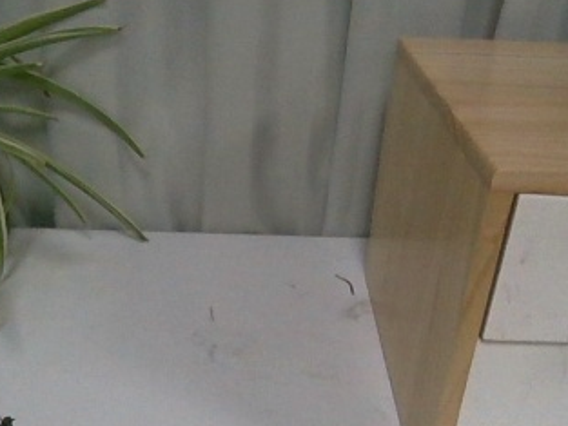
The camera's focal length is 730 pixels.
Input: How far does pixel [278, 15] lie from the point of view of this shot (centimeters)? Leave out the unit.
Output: 61.0
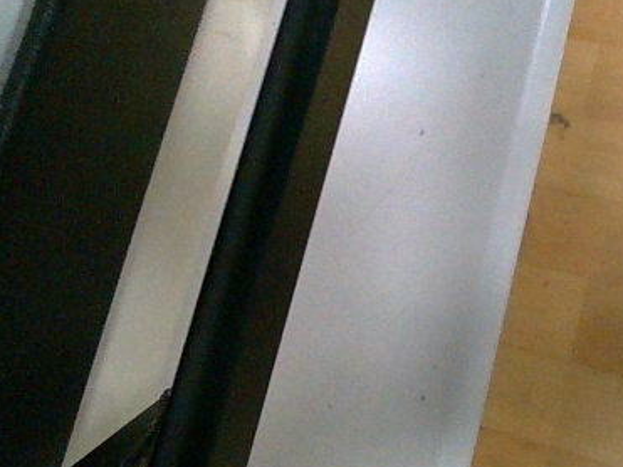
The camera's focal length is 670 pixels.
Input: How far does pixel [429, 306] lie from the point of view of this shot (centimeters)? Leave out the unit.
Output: 24.1
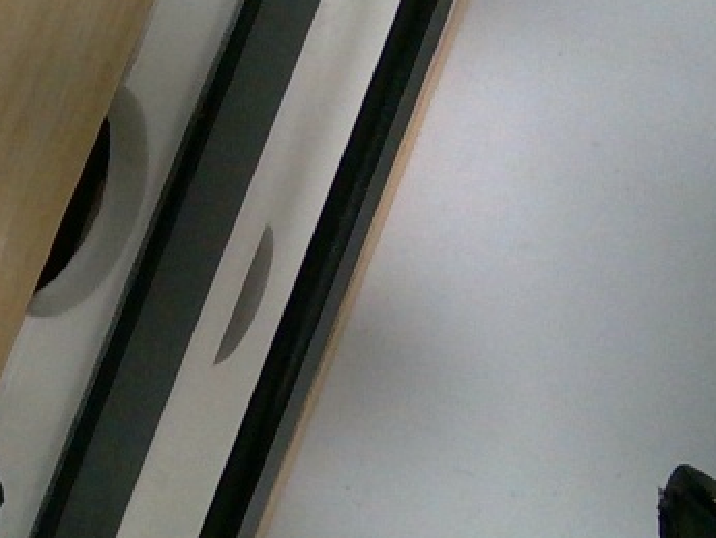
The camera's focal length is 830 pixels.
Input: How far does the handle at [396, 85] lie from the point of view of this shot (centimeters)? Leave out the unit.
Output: 16.0
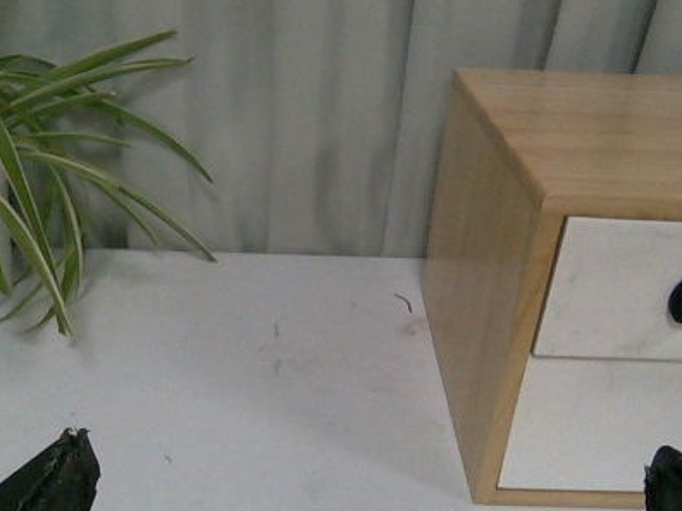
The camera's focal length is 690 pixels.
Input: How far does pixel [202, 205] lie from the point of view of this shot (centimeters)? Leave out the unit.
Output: 68.1
